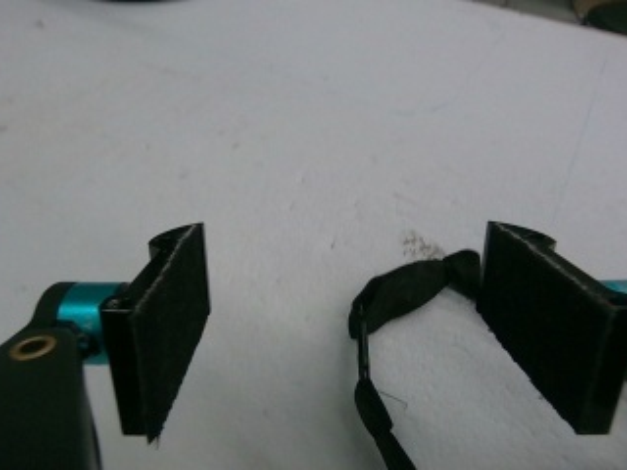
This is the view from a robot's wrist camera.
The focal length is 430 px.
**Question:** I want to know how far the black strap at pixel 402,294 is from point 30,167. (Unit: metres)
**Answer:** About 0.183 m apart.

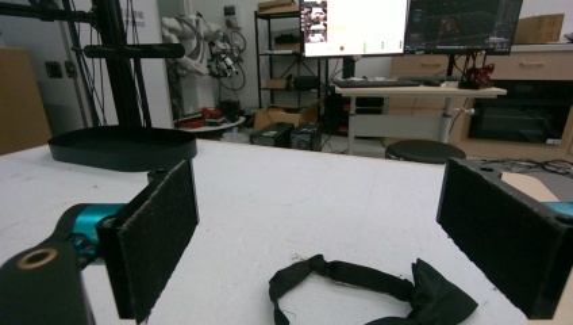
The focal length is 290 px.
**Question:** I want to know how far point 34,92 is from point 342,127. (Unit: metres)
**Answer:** About 2.496 m apart.

